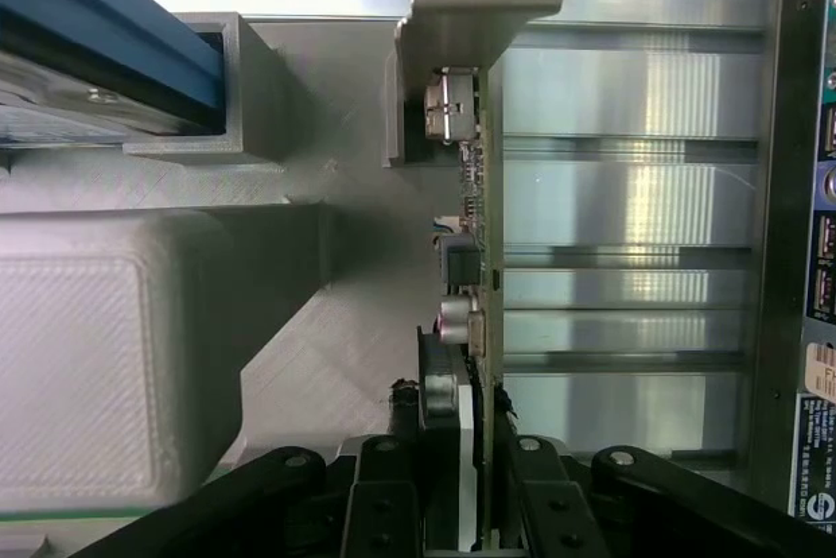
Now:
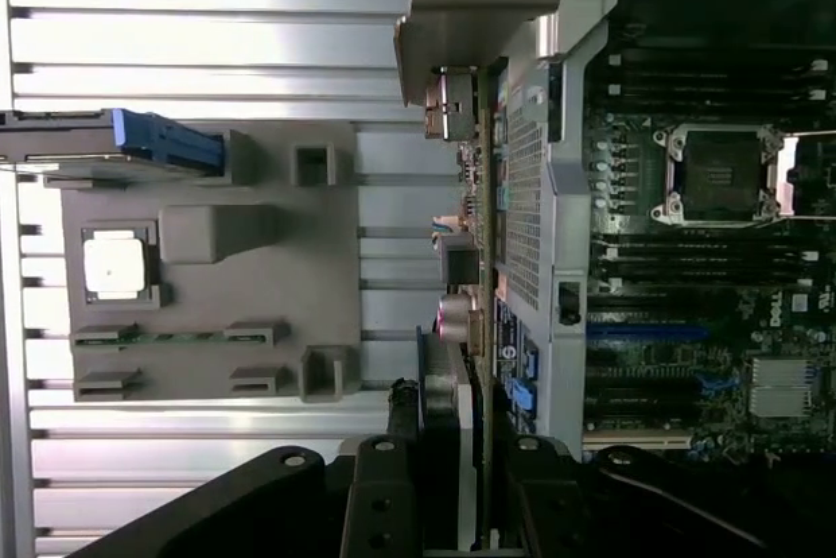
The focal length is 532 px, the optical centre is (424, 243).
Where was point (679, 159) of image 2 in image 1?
out of view
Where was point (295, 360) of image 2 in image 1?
hidden
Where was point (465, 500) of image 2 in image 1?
moved
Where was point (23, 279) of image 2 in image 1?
out of view
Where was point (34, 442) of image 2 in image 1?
out of view
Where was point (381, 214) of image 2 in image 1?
[552, 221]
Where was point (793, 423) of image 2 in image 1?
out of view
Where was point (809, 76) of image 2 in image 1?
out of view
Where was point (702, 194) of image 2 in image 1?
out of view
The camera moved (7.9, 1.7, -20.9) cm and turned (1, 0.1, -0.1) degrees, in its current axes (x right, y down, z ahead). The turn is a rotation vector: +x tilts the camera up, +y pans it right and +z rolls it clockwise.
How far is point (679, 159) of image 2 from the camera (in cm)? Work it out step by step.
In image 1: out of view, so can't triangulate
Estimated depth ≈ 38.6 cm
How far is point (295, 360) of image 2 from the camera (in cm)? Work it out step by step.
In image 1: hidden, so can't triangulate
Estimated depth ≈ 40.4 cm
